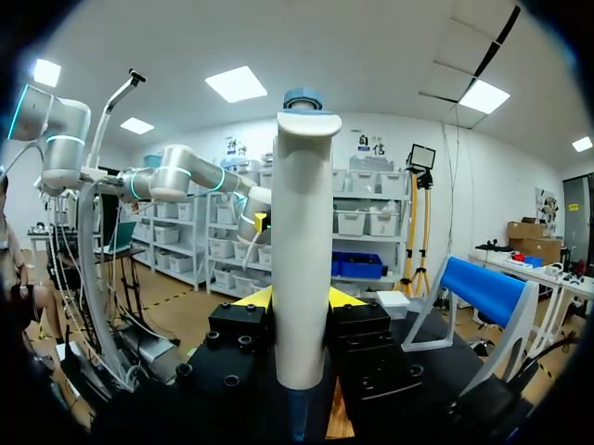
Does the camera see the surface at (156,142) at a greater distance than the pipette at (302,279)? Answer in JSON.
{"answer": true}
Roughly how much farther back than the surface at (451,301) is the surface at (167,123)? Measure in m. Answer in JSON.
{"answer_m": 2.33}
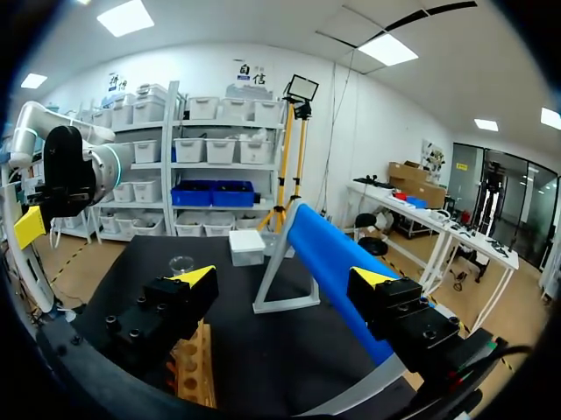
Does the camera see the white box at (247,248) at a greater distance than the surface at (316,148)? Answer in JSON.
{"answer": false}
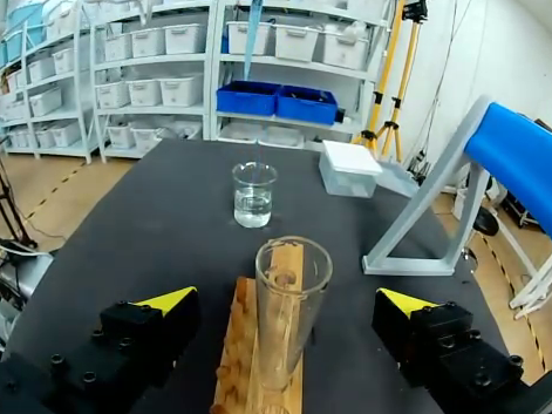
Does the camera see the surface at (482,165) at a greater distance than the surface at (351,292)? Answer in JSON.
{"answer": false}
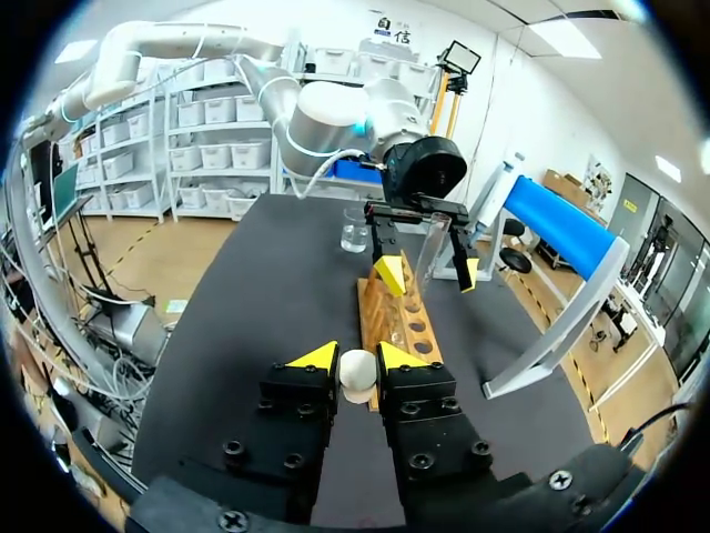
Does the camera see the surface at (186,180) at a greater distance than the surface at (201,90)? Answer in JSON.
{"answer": true}
